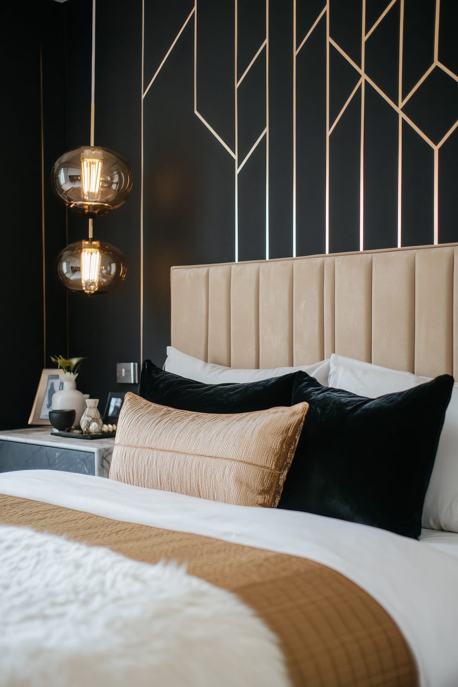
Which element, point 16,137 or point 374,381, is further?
point 16,137

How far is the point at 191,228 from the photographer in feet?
9.80

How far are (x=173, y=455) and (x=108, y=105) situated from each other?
2.26 metres

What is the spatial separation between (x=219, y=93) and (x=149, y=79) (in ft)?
1.54

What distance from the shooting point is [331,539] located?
1300 mm

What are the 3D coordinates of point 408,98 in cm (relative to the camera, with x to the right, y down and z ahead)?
(64, -87, 228)

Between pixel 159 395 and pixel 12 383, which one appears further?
pixel 12 383

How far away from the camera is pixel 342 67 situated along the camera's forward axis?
2457 mm

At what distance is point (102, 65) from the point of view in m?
3.36

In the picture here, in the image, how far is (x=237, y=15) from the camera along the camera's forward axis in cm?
280

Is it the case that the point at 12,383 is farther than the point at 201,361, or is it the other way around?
the point at 12,383

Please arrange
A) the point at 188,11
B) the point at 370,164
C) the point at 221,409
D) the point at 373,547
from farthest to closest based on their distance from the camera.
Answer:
the point at 188,11 → the point at 370,164 → the point at 221,409 → the point at 373,547

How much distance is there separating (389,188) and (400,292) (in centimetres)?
42

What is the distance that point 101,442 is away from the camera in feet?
8.69

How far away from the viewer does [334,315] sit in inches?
92.3

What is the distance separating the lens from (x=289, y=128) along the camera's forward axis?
2627 mm

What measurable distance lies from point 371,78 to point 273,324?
0.98m

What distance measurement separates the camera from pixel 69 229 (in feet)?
11.7

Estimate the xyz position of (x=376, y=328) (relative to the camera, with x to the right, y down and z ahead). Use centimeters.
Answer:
(51, -5, 222)

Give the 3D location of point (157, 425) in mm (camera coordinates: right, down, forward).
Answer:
(-208, 238, 1862)

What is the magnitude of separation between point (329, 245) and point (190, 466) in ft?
3.83

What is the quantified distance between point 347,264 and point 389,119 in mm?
553

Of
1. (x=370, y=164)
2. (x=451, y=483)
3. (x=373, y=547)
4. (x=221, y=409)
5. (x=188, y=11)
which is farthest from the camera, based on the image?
(x=188, y=11)
